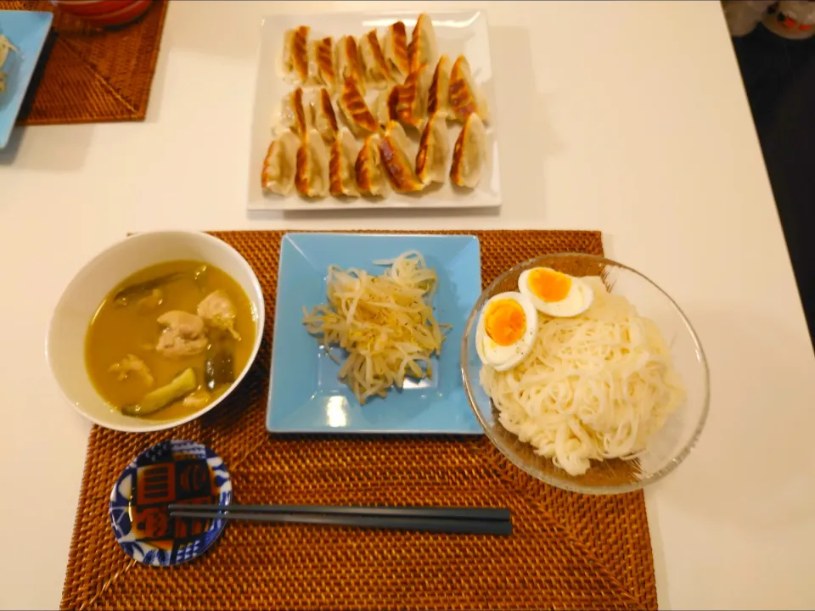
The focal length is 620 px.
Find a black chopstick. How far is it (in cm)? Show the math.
Location: (368, 520)
Edge pixels: (172, 512), (511, 528)
Size in pixels = √((511 − 172)² + (528 − 512)²) = 339 px
Actual size ≈ 22.5 cm
Distance = focal length × actual size ÷ size in pixels = 620 × 22.5 ÷ 339 = 41.2 cm
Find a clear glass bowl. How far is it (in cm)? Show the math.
Location: (680, 355)
Edge pixels: (498, 277), (682, 459)
Size in pixels = √((682 − 498)² + (459 − 277)²) = 259 px
Actual size ≈ 17.1 cm
Distance = focal length × actual size ÷ size in pixels = 620 × 17.1 ÷ 259 = 40.9 cm
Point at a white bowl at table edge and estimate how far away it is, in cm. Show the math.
Location: (103, 283)
Edge pixels: (57, 383), (222, 241)
Size in pixels = √((222 − 57)² + (383 − 241)²) = 218 px
Actual size ≈ 14.5 cm
Distance = focal length × actual size ÷ size in pixels = 620 × 14.5 ÷ 218 = 41.2 cm
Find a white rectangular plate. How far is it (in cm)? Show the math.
Location: (358, 24)
Edge pixels: (255, 107), (494, 103)
Size in pixels = √((494 − 255)² + (107 − 103)²) = 239 px
Actual size ≈ 22.2 cm
Distance = focal length × actual size ÷ size in pixels = 620 × 22.2 ÷ 239 = 57.6 cm
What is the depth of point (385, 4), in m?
0.627
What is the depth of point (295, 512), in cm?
41.2
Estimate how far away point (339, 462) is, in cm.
43.2
